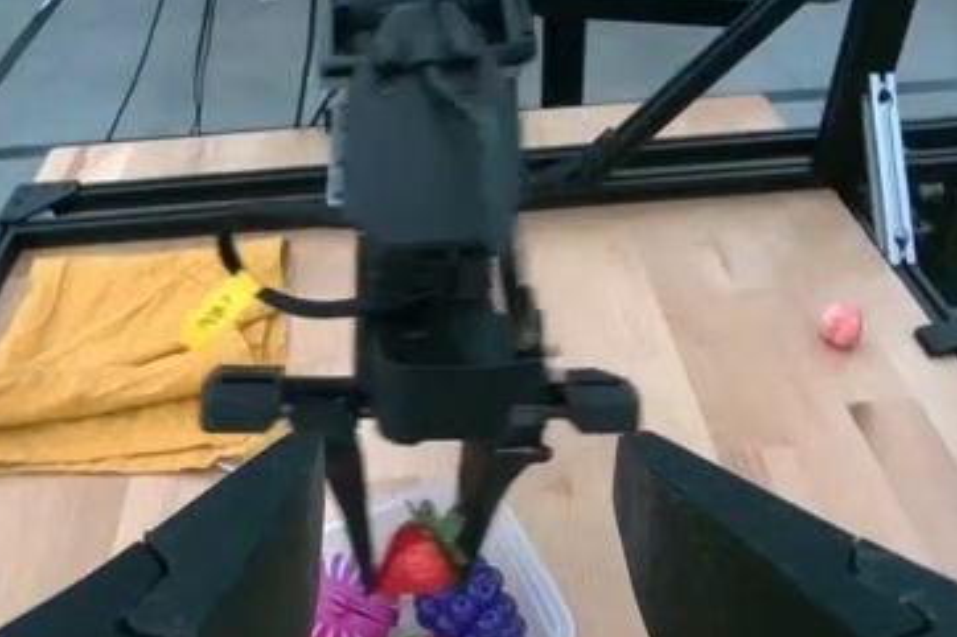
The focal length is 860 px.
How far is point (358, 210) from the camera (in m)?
0.271
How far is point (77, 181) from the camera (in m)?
0.824
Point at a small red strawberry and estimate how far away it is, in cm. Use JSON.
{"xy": [419, 569], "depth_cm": 38.2}
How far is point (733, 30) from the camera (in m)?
0.665
